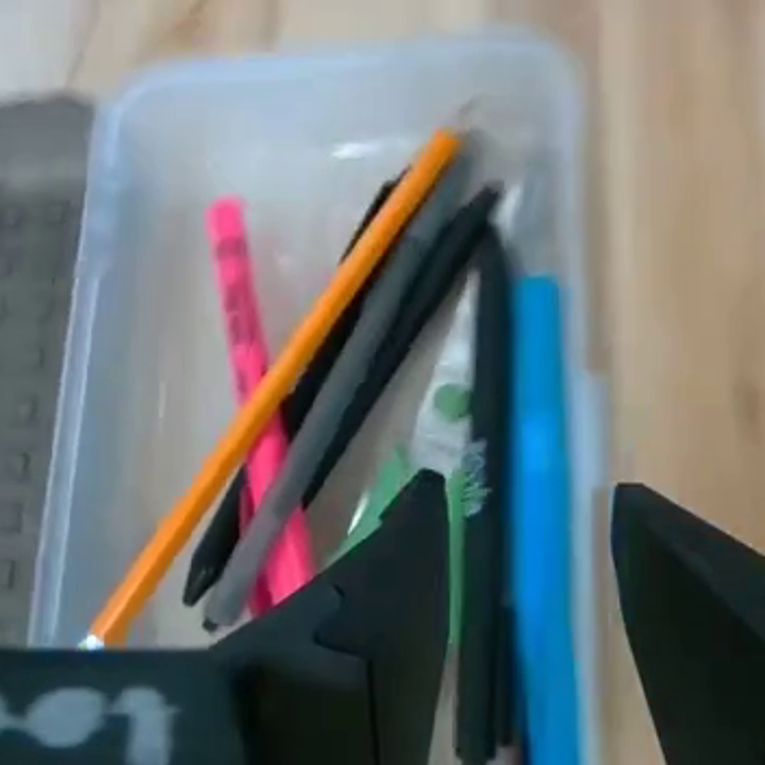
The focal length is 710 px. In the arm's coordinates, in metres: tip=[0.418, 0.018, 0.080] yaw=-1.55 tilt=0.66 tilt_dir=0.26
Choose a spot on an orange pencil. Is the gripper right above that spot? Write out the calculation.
Orange pencil: at (114, 620)
Spot straight below the gripper: (563, 552)
Offset right in the picture ≈ -0.102 m
Offset up in the picture ≈ -0.016 m
Picture right, in the arm's axes = (cos(yaw), sin(yaw)) = (cos(-1.55), sin(-1.55)) = (0.021, -1.000)
Picture up, in the arm's axes = (-sin(yaw), cos(yaw)) = (1.000, 0.021)
Move = offset right · picture right + offset up · picture up = -0.102 · (0.021, -1.000) + (-0.016) · (1.000, 0.021) = (-0.018, 0.102) m
Target = tip + move = (0.418, 0.018) + (-0.018, 0.102) = (0.400, 0.120) m
Distance to move = √((-0.018)² + 0.102²) = 0.104 m
Lined up (within 0.02 m)? 0.104 ≥ 0.02, so no
